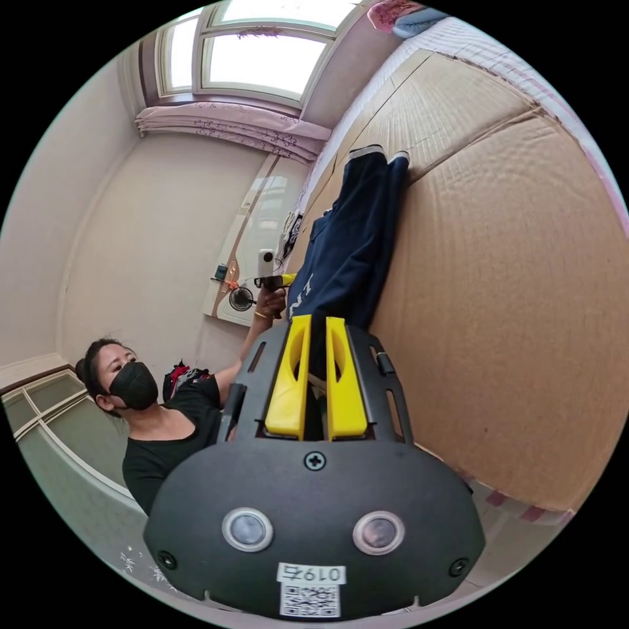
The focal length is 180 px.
lens-to-spot at (417, 327) distance ... 0.45 m
the spot at (402, 363) depth estimate ... 0.47 m
spatial distance the spot at (451, 212) to the spot at (262, 186) ... 6.84 m
the spot at (193, 356) to the spot at (265, 185) dist ... 6.19 m
depth gap the spot at (193, 356) vs the spot at (451, 212) ... 4.67 m
